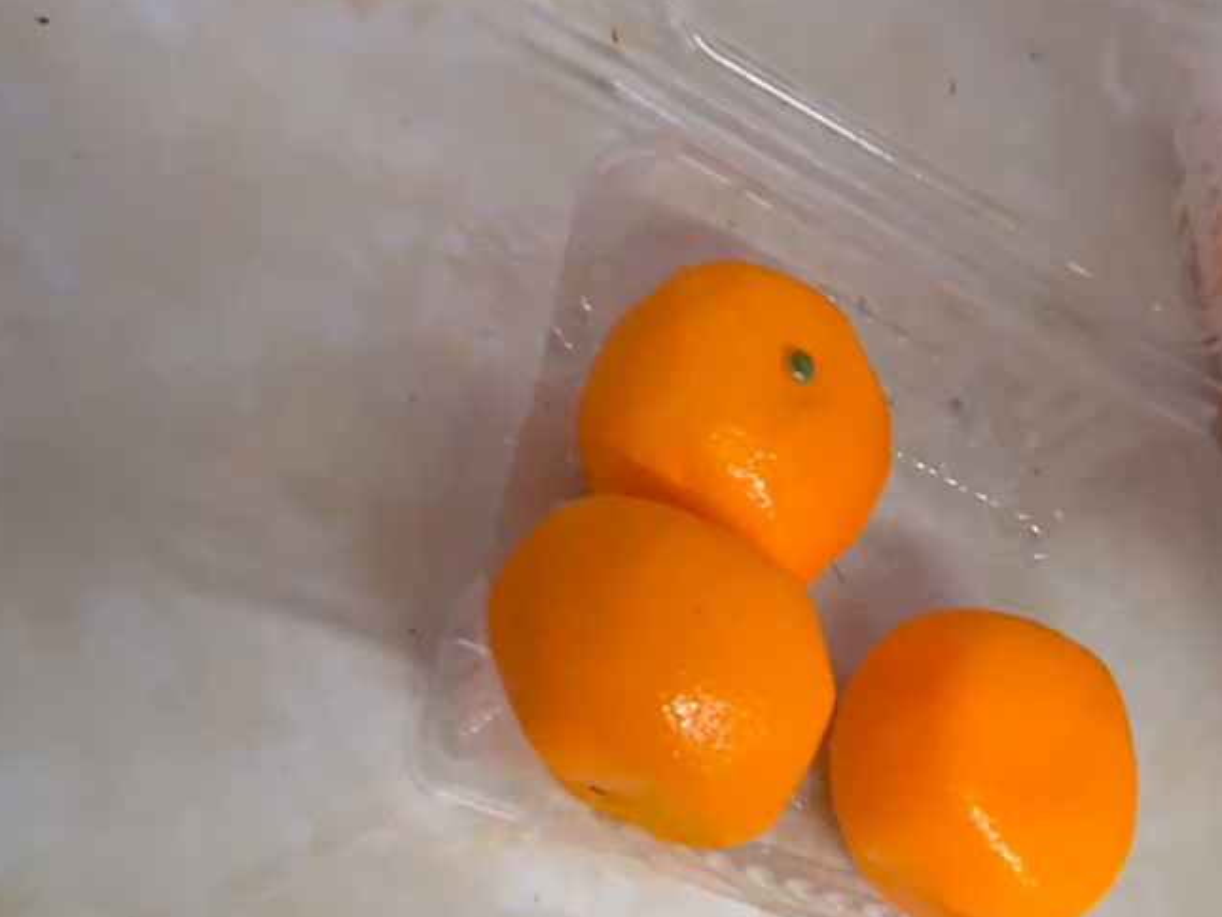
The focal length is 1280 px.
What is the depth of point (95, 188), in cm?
27.3
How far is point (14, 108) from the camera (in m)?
0.268
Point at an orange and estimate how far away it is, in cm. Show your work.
Position in the image: (654, 629)
Opposite edges: (489, 593), (820, 739)
Size in the image = √((820 - 489)² + (739 - 593)²) = 362 px
Real size ≈ 7.1 cm
Depth = focal length × real size / size in the image = 1280 × 7.1 / 362 = 25.1 cm
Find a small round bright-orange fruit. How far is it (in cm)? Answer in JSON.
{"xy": [982, 755], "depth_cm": 28.6}
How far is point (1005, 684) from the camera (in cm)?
29.3
